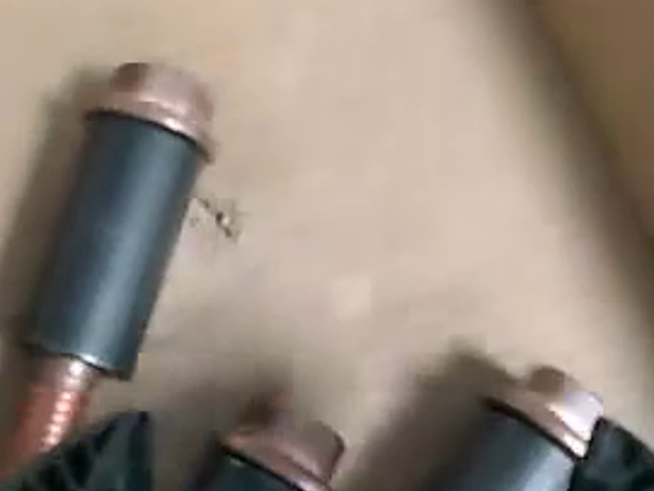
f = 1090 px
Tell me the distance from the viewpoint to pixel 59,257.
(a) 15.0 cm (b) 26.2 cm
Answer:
(a) 15.0 cm
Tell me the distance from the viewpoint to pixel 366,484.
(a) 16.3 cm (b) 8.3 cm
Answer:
(a) 16.3 cm
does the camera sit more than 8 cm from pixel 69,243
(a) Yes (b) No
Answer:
(a) Yes
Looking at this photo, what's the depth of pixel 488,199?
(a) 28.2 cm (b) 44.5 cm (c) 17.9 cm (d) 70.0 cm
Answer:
(c) 17.9 cm
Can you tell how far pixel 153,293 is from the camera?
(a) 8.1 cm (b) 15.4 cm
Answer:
(b) 15.4 cm
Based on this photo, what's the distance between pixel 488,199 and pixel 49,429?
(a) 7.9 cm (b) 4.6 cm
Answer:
(a) 7.9 cm
